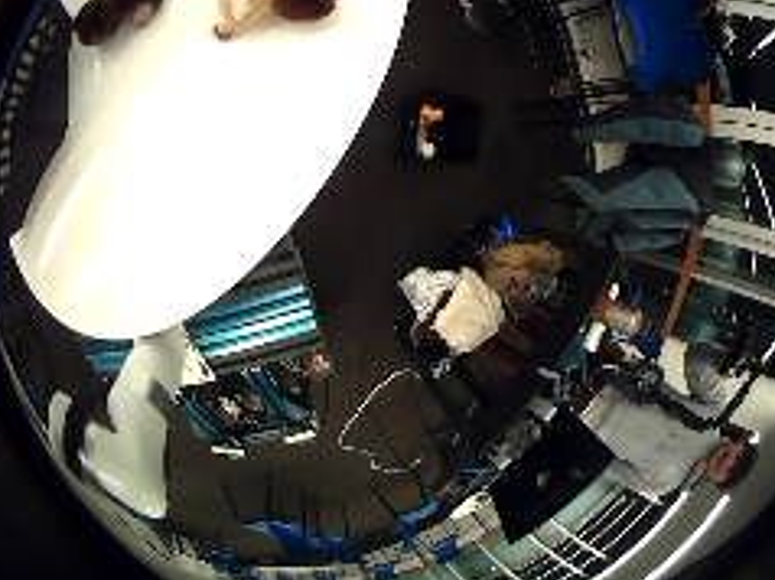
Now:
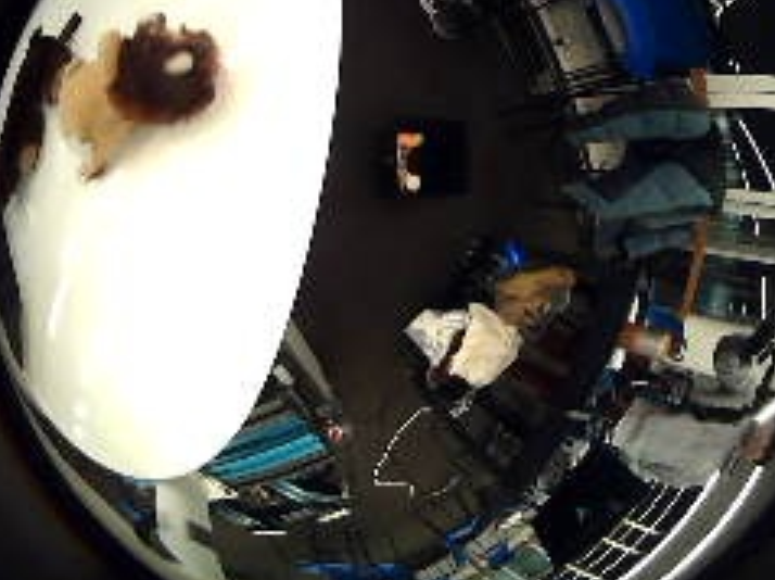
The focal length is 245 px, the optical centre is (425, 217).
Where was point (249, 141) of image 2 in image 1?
[343, 47]
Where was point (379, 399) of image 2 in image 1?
[362, 350]
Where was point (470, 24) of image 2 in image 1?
[502, 22]
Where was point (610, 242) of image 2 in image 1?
[600, 235]
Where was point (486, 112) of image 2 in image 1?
[504, 103]
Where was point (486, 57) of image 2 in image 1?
[512, 54]
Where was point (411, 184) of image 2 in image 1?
[426, 150]
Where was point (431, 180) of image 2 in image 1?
[444, 152]
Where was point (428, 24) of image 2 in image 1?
[463, 16]
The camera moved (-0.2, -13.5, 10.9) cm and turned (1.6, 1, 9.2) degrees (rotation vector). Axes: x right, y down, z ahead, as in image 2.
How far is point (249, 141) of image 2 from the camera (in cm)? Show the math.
Same point in image 1: (343, 47)
Lens distortion: too large to triangulate
Depth ≈ 17.2 cm
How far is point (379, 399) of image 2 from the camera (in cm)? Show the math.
Same point in image 1: (362, 350)
Lens distortion: too large to triangulate
Depth ≈ 107.1 cm
